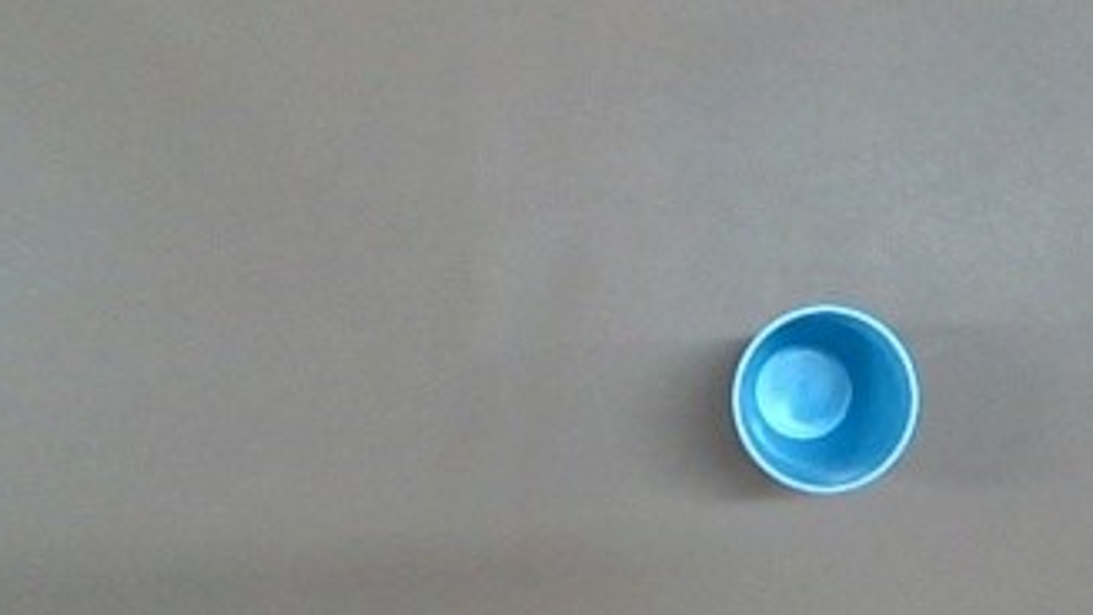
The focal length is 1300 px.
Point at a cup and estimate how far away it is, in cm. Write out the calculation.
Pixel: (827, 396)
Endpoints: (825, 305), (825, 493)
Span in the image = 493 - 305 = 188 px
Real span ≈ 8.5 cm
Distance from the camera = focal length * real span / span in the image = 1300 * 8.5 / 188 = 58.8 cm
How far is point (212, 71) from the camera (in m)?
0.64
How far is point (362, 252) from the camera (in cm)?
64.6
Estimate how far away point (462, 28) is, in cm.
63.4
